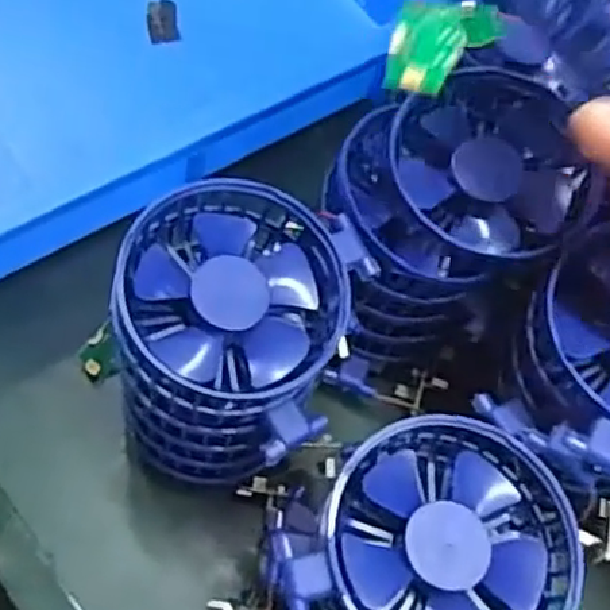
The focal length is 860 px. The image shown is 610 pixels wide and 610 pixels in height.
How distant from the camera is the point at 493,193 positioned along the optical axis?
37.0 cm

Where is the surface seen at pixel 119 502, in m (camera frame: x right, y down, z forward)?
(-0.095, 0.099, 0.444)

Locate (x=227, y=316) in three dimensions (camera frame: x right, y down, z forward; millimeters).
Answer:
(-31, 4, 339)

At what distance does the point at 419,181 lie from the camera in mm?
373

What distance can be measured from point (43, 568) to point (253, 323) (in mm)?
176

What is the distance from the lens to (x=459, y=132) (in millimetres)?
396

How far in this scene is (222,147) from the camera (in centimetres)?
47.7

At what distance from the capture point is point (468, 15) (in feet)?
1.278

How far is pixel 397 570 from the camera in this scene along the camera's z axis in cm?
34.7

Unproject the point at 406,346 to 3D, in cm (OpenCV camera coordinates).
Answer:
(5.1, 2.0, 44.9)

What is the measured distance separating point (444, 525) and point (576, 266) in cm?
12.0

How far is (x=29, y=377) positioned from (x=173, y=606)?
0.461ft

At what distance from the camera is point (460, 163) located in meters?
0.375

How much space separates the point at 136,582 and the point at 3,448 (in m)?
0.097

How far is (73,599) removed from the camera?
419 millimetres

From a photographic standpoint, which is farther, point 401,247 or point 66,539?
point 66,539

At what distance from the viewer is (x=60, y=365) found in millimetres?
469

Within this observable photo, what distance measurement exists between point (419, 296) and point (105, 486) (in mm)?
188

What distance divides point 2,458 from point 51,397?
0.040 meters
